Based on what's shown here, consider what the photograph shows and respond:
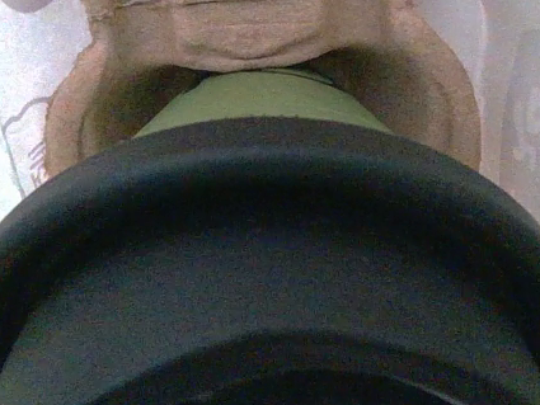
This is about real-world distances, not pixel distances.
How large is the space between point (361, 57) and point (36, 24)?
0.311ft

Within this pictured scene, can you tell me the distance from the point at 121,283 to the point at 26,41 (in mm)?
119

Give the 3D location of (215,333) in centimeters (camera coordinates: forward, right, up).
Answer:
(4.8, -0.5, -1.2)

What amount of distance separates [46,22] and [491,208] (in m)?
0.134

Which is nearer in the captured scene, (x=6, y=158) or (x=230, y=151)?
(x=230, y=151)

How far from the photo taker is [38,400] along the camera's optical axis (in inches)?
2.05

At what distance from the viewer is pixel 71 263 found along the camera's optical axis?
63mm

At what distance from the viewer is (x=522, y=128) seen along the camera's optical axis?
0.164 m

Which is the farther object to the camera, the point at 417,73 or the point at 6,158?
the point at 6,158

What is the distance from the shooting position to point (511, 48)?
0.151 metres

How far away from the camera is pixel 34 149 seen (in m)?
0.161

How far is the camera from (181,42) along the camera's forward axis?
0.119 metres

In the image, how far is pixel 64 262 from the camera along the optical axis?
6.4 centimetres

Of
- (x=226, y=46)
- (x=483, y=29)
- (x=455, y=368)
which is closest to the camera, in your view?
(x=455, y=368)

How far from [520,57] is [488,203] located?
0.377 feet

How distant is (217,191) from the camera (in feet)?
0.193

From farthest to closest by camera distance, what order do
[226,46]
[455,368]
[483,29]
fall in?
1. [483,29]
2. [226,46]
3. [455,368]

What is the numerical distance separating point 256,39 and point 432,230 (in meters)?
0.074

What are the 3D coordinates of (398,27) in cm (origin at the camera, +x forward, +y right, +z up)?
(12.1, 3.2, 4.4)

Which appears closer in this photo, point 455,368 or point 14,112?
point 455,368

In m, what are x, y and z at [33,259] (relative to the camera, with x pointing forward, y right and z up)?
(0.062, -0.030, -0.007)

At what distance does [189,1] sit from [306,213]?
77 mm

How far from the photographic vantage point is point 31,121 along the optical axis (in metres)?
0.155
